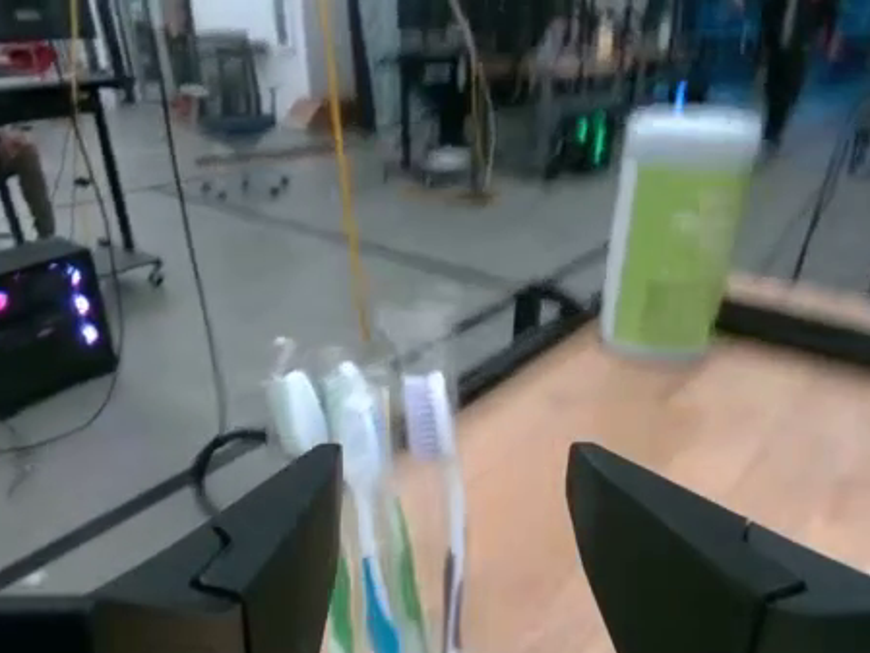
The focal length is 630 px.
jaw alignment to the toothbrushing station located at (388, 466) = 0.5 inches to the left, 2.1 inches down
the toothbrushing station located at (388, 466) forward offset from the gripper tips along the approach axis = 3.6 inches
